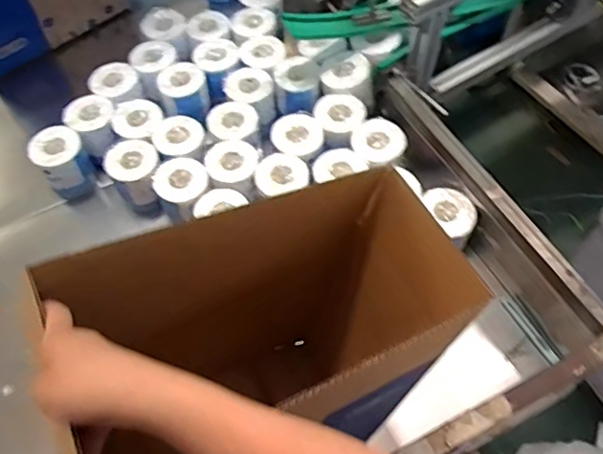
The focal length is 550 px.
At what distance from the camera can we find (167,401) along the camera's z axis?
13.21 inches

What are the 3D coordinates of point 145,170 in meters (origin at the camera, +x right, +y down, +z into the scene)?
(-0.295, -0.108, 1.037)

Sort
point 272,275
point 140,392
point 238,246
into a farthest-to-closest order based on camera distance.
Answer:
point 272,275 → point 238,246 → point 140,392

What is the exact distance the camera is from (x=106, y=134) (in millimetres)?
1090

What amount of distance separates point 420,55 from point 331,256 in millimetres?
573

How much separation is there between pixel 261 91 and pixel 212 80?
11.6 centimetres

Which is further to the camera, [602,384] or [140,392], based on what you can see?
[602,384]

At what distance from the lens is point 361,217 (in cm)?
70.5

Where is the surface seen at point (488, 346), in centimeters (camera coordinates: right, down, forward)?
(31.3, 20.0, 94.0)

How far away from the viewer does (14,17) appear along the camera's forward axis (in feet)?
4.07

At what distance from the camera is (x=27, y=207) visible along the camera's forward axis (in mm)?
1133

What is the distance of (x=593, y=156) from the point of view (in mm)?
2215

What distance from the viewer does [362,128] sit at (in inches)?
42.13

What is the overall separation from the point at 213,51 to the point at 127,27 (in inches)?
15.41

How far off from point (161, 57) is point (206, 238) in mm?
777

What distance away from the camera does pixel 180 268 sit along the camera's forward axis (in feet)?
1.88

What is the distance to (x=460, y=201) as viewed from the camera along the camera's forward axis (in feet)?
3.24

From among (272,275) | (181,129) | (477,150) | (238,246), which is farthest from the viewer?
(477,150)

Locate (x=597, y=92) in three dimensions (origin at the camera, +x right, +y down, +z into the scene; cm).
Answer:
(121.2, -55.1, 234.5)

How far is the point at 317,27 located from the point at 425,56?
224mm

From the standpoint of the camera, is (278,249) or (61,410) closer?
(61,410)

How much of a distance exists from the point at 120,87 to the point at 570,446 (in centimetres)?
151.0

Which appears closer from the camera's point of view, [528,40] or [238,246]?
[238,246]
